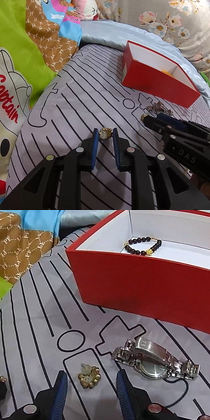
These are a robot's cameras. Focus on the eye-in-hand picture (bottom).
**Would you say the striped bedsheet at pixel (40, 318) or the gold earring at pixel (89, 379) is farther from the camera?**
It would be the striped bedsheet.

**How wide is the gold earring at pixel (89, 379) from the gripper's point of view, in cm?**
About 1.9 cm, judging by the image.

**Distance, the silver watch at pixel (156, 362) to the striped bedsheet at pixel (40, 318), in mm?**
Straight line: 129 mm.

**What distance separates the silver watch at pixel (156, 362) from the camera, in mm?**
I'd say 130 mm.

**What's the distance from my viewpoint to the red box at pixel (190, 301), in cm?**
Close to 12.0 cm.

